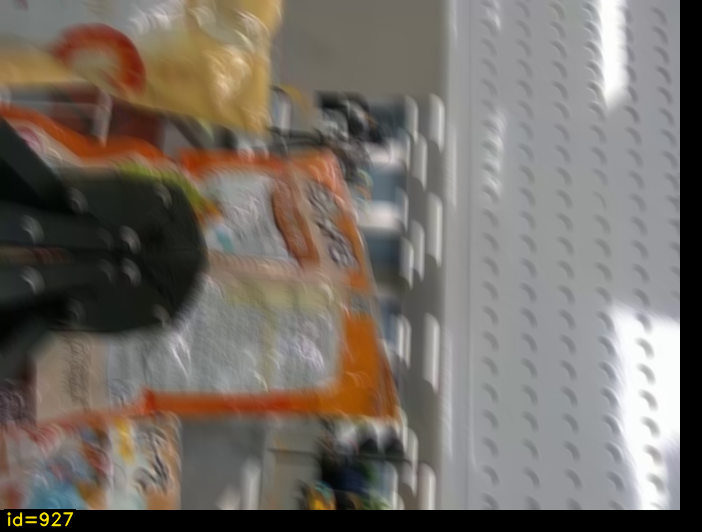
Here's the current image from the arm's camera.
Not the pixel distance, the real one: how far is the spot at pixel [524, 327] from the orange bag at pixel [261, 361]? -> 0.177 m.
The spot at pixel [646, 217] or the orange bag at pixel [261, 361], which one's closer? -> The orange bag at pixel [261, 361].
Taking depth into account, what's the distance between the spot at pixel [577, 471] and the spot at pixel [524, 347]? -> 0.078 m.
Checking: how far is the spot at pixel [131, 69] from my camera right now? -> 0.241 m.
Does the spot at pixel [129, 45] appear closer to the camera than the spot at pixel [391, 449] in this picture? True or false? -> True.
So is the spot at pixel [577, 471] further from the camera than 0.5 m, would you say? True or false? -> False.
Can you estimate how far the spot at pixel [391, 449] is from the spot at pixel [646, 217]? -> 5.605 m.
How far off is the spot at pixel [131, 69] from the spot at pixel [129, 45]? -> 0.013 m.
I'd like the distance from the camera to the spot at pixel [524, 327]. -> 0.264 m.
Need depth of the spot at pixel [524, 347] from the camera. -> 0.262 m.
